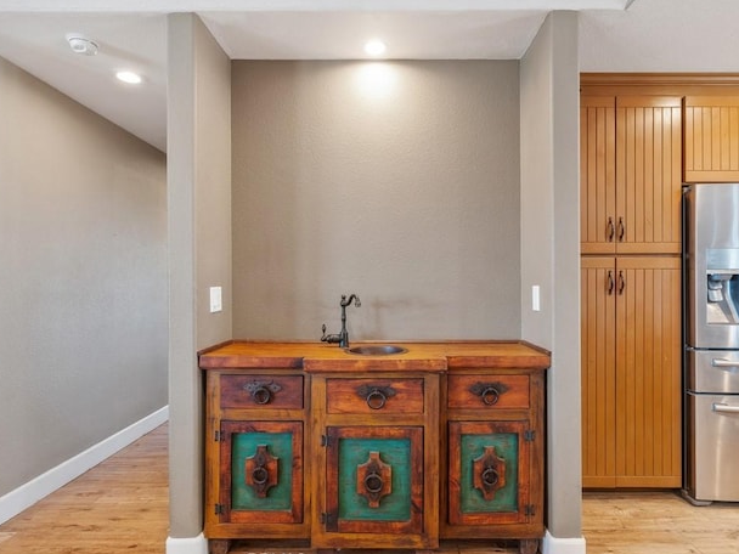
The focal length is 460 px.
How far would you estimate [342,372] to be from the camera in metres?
2.04

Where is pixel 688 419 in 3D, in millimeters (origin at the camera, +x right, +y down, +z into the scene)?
(1876, 841, 2678)

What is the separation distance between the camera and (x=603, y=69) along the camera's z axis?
267cm

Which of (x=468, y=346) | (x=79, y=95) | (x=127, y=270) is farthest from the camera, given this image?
(x=127, y=270)

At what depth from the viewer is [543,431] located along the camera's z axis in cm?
213

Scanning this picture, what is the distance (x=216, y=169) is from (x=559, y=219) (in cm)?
171

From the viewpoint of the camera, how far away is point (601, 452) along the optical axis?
2714 millimetres

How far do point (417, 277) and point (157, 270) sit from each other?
2.78 m

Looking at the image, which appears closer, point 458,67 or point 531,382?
point 531,382

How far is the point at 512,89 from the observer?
259 centimetres

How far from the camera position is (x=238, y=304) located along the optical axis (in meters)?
2.59

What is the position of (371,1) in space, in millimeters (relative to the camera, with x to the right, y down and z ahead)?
(8, -1246, 2075)

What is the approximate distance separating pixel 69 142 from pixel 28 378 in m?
1.57

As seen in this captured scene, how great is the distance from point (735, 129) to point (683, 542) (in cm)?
234

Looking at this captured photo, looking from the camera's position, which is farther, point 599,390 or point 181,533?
point 599,390

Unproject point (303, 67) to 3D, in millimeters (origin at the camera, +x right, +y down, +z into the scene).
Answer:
(-376, -1189, 2599)

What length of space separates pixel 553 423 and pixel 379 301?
1.08m

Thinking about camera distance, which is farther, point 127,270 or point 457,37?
point 127,270

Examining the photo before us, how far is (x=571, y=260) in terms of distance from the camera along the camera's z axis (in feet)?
6.88

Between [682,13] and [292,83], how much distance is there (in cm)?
196

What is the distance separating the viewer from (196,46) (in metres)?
2.12

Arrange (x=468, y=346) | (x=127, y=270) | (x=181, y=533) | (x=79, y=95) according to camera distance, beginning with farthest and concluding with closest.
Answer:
(x=127, y=270)
(x=79, y=95)
(x=468, y=346)
(x=181, y=533)

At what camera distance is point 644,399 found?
8.89 ft
